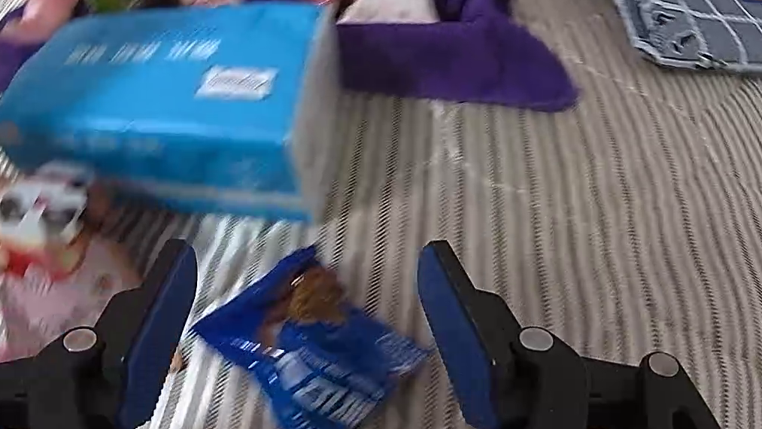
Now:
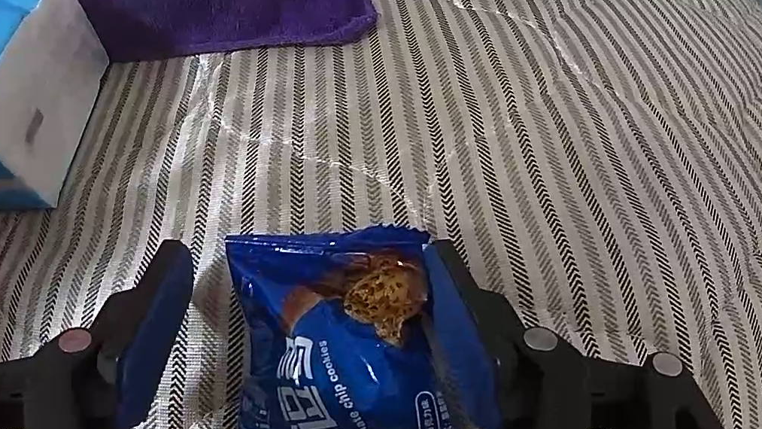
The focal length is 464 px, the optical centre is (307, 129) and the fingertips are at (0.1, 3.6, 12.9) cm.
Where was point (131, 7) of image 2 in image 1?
[384, 48]
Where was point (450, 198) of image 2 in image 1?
[638, 253]
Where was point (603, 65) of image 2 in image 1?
[733, 156]
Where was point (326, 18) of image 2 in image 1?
[542, 87]
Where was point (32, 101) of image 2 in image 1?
[317, 125]
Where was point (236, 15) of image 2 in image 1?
[470, 71]
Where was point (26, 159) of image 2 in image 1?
[308, 177]
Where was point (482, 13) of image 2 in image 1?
[651, 99]
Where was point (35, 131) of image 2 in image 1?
[315, 151]
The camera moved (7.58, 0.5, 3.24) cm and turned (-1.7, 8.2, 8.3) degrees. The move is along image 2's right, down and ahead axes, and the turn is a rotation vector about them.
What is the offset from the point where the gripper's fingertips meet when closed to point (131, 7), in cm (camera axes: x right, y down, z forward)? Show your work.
Match in image 1: (384, 48)
Lens distortion: too large to triangulate
Depth ≈ 18.9 cm
Right of the camera ≈ -7.7 cm
Down from the camera ≈ -5.3 cm
Offset = (right, down, depth) − fingertips = (-7.7, -5.3, 18.9) − (0.1, 3.6, 12.9) = (-7.8, -8.9, 6.0) cm
If I closed now, would that point be between the fingertips? no
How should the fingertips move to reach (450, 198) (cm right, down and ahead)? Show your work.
Match in image 1: (638, 253)
Lens distortion: too large to triangulate
Depth ≈ 13.9 cm
Right of the camera ≈ 4.5 cm
Down from the camera ≈ 2.2 cm
Offset = (right, down, depth) − fingertips = (4.5, 2.2, 13.9) − (0.1, 3.6, 12.9) = (4.4, -1.4, 1.0) cm
If I closed now, would that point be between the fingertips? maybe
